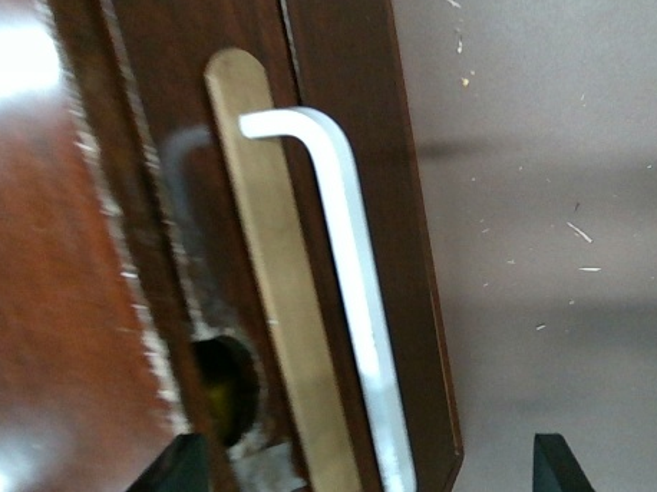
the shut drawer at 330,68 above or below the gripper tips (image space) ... Above
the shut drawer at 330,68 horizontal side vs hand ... Left
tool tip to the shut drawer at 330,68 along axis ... 8 cm
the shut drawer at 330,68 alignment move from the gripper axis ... 2 cm to the left / 13 cm up
